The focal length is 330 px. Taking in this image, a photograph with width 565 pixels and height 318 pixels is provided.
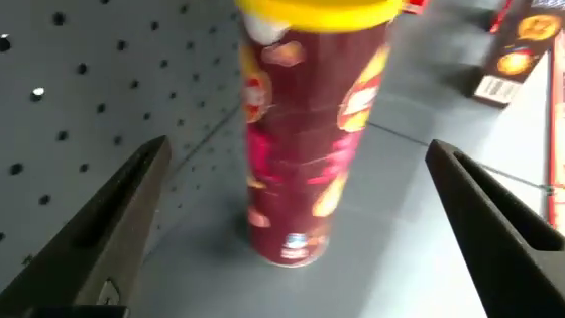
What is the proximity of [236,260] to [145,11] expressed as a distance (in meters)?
0.188

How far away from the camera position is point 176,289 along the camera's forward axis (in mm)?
245

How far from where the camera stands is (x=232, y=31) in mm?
266

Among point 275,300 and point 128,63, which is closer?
point 128,63

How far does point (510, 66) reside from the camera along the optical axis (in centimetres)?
39.7

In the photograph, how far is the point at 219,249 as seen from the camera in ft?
0.887

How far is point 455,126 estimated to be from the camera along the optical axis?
0.412 metres

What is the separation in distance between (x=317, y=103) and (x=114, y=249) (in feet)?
0.354

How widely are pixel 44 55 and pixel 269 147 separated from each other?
0.112 meters

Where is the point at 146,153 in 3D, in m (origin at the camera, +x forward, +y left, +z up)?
(0.109, 0.045, 0.002)

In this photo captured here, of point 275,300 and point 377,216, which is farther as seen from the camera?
point 377,216

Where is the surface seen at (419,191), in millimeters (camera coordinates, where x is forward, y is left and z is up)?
(336, -138, -33)

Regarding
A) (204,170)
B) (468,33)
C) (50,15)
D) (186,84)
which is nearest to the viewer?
(50,15)

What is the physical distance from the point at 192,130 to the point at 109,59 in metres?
0.101

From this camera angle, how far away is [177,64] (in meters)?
0.220

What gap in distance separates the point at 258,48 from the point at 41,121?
0.105 m

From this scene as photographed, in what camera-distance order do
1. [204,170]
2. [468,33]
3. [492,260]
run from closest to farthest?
[492,260]
[204,170]
[468,33]

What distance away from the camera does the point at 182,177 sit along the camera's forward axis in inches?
10.94

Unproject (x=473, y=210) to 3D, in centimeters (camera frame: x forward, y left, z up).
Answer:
(9.6, -5.5, -1.5)

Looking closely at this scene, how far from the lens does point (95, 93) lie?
170 mm

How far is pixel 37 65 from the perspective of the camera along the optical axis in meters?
0.137

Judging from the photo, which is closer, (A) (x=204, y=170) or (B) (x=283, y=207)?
(B) (x=283, y=207)

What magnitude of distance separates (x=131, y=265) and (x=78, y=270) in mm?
22
